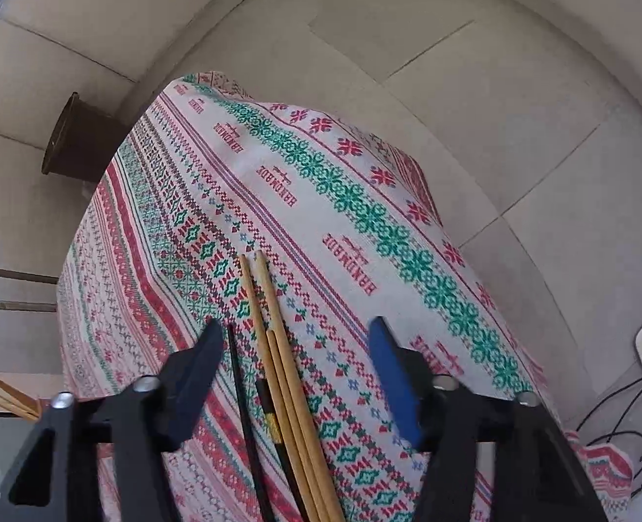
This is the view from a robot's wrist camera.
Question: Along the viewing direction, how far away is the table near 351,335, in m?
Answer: It's about 0.150 metres away.

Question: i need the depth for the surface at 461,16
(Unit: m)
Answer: 0.381 metres.

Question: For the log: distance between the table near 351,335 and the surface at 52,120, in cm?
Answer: Close to 115.4 centimetres.

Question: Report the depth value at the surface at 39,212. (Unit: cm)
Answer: Around 60.9 centimetres.

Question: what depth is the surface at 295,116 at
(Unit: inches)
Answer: Depth: 7.9 inches.

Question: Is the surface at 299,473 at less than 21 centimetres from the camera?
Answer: yes

